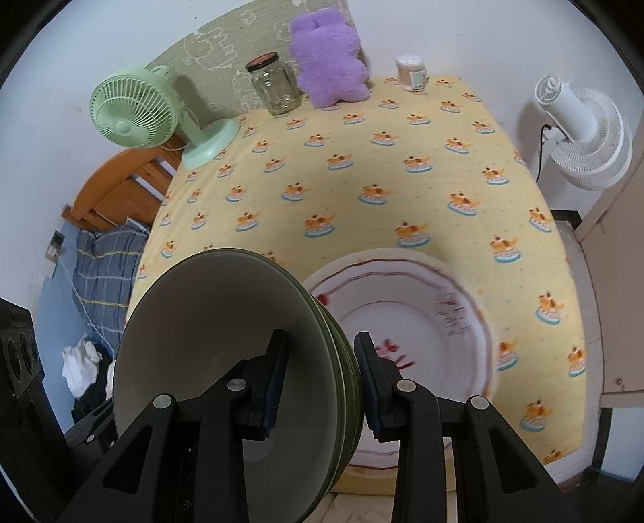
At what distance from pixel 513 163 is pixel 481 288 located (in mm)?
216

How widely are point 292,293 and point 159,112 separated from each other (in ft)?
1.514

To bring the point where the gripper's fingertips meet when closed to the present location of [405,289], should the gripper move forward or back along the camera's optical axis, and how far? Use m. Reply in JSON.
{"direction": "forward", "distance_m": 0.077}

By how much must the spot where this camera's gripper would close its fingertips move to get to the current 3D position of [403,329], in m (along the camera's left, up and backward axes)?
(-0.072, -0.011, -0.078)

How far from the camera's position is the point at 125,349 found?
102 mm

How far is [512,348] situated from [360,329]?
0.530 ft

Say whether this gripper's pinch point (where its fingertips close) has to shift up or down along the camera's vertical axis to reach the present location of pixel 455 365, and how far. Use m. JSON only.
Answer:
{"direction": "down", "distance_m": 0.039}

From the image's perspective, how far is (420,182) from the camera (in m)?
0.287

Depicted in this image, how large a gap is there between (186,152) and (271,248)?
419mm

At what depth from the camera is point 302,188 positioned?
0.343m

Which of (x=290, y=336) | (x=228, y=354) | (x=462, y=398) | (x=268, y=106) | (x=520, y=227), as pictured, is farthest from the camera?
(x=268, y=106)

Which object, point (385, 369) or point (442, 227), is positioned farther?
point (442, 227)

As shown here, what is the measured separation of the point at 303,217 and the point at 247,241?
0.284ft

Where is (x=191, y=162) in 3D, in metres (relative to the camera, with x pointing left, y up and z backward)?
(0.301, 0.264, -0.480)

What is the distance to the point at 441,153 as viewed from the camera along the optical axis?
0.969 feet

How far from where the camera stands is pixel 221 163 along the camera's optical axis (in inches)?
17.50

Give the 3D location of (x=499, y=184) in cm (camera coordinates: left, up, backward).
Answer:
(-23.9, 12.3, -25.2)

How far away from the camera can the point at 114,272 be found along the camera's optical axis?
2.494ft

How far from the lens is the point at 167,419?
0.181 feet

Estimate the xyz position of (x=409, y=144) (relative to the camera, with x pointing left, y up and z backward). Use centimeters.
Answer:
(-13.3, 19.6, -31.7)

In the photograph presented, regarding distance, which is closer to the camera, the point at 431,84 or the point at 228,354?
the point at 228,354

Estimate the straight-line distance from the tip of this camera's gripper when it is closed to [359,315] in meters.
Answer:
0.100

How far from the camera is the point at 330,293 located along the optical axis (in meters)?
0.219

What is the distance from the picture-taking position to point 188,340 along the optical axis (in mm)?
128

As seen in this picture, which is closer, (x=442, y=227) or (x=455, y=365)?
(x=455, y=365)

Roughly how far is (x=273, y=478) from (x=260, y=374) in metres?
0.075

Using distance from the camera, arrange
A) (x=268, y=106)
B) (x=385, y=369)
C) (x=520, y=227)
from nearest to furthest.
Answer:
(x=385, y=369) < (x=520, y=227) < (x=268, y=106)
